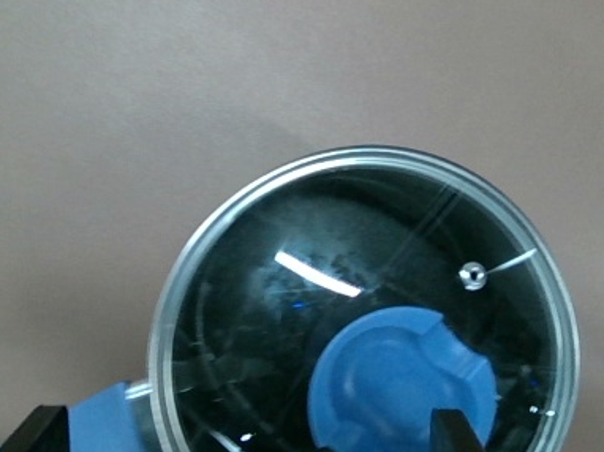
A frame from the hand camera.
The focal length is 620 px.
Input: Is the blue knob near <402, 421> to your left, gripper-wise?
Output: No.
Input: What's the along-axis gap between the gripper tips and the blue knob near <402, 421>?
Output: 0.026 m.
